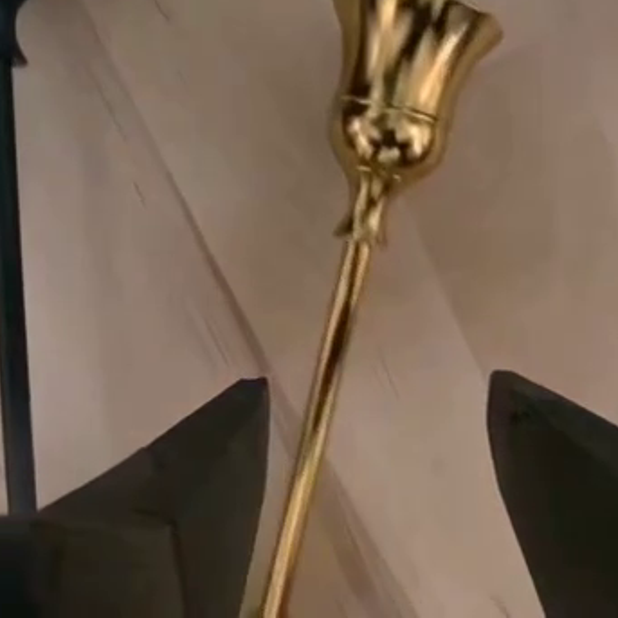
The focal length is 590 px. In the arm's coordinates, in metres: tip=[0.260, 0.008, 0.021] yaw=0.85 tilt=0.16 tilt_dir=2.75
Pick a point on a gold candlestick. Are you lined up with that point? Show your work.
Gold candlestick: at (418, 38)
Spot straight below the gripper: (379, 344)
Error right in the image ≈ 0.006 m
Error up in the image ≈ 0.065 m
Image right, in the arm's axes = (cos(yaw), sin(yaw)) = (cos(0.85), sin(0.85)) = (0.660, 0.751)
Image up, in the arm's axes = (-sin(yaw), cos(yaw)) = (-0.751, 0.660)
Move = error right · image right + error up · image up = 0.006 · (0.660, 0.751) + 0.065 · (-0.751, 0.660) = (-0.045, 0.047) m
New position = tip + move = (0.260, 0.008) + (-0.045, 0.047) = (0.215, 0.055) m
Length of the move = √((-0.045)² + 0.047²) = 0.065 m
Lined up (within 0.02 m)? 0.065 ≥ 0.02, so no
